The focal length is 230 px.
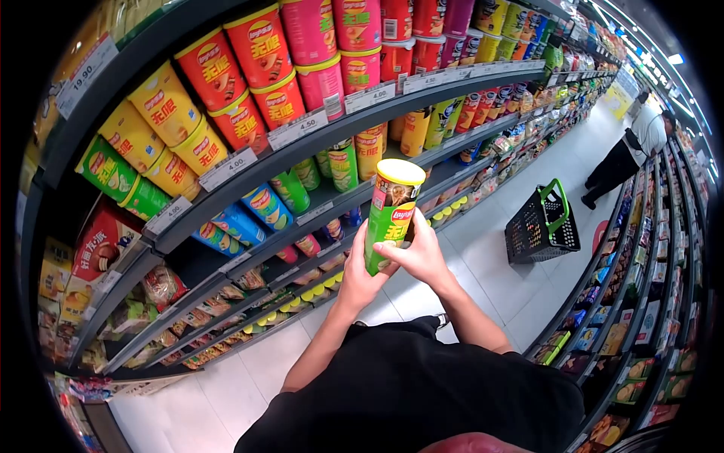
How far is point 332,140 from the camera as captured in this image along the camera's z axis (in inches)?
15.80

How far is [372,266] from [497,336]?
0.923 ft

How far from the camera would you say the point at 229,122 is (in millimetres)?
255

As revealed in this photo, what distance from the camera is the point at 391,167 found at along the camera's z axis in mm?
315

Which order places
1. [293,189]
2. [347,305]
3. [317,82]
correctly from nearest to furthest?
[317,82] < [347,305] < [293,189]

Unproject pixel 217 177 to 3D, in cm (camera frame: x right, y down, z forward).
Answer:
(-24.1, -9.0, 29.9)

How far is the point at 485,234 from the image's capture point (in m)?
1.64

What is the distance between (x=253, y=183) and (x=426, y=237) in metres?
0.31

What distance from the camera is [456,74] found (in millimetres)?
385

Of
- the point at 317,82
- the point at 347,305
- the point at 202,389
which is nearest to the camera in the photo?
the point at 317,82

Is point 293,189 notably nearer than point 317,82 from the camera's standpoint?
No

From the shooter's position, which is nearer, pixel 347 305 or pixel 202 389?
pixel 347 305

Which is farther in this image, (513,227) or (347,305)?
(513,227)

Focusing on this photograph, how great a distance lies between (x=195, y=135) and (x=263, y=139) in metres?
0.11

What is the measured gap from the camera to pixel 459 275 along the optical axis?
63.58 inches

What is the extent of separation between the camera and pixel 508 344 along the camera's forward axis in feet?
1.21

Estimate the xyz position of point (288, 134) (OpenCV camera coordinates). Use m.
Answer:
(-0.129, -0.156, 0.324)

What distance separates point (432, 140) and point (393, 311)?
1144mm

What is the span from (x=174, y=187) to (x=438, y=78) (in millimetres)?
516

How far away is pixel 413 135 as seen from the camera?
22.94 inches

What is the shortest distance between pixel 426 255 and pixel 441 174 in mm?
719

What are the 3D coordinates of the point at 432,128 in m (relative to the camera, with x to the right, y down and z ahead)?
(0.168, -0.290, 0.571)

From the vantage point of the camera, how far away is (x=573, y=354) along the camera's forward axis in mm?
909
